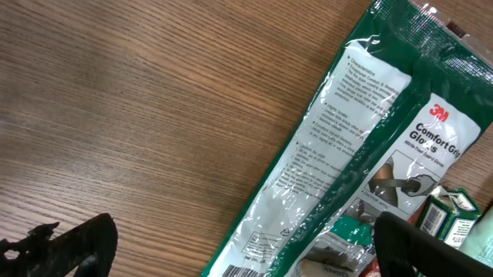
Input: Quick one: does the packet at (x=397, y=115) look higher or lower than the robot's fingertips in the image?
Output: higher
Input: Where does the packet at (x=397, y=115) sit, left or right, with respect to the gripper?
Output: right
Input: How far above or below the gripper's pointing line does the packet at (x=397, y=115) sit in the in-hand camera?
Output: 0.9 centimeters up
